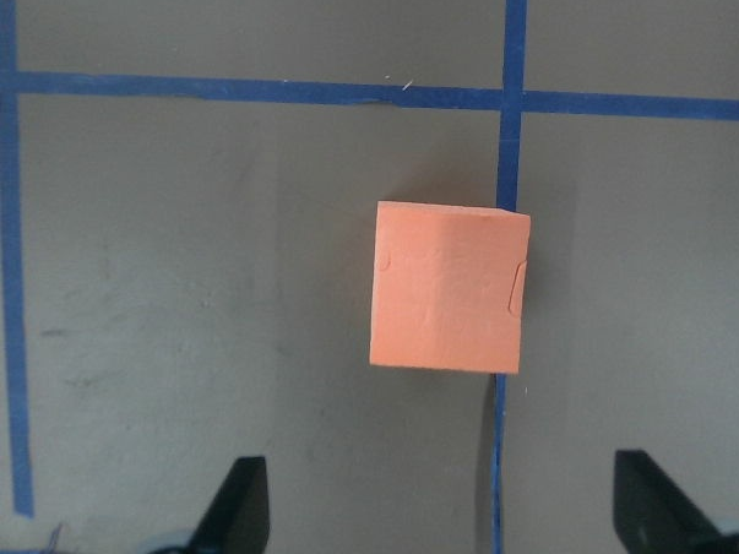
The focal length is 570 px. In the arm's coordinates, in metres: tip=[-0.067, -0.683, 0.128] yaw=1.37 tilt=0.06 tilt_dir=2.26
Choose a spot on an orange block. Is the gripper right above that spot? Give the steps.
Orange block: pixel (450, 262)
Where the gripper would land: (412, 363)
Offset right in the picture ≈ 0.013 m
Offset up in the picture ≈ 0.054 m
Picture right, in the arm's axes = (cos(yaw), sin(yaw)) = (cos(1.37), sin(1.37)) = (0.199, 0.980)
Picture up, in the arm's axes = (-sin(yaw), cos(yaw)) = (-0.980, 0.199)
Move = offset right × picture right + offset up × picture up = 0.013 × (0.199, 0.980) + 0.054 × (-0.980, 0.199) = (-0.050, 0.023) m
Goal = tip + move = (-0.067, -0.683) + (-0.050, 0.023) = (-0.117, -0.660) m
Distance to move = √((-0.050)² + 0.023²) = 0.055 m
Lined up (within 0.02 m)? 0.055 ≥ 0.02, so no
